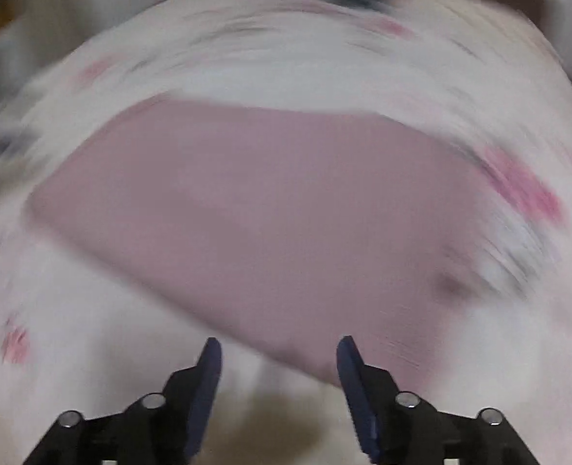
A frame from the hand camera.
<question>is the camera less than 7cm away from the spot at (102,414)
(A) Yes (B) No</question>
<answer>B</answer>
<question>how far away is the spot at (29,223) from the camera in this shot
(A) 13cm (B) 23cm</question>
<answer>B</answer>
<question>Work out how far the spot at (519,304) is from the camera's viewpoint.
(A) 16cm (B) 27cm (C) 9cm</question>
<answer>A</answer>
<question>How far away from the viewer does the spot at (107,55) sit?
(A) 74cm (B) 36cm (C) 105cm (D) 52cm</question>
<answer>D</answer>
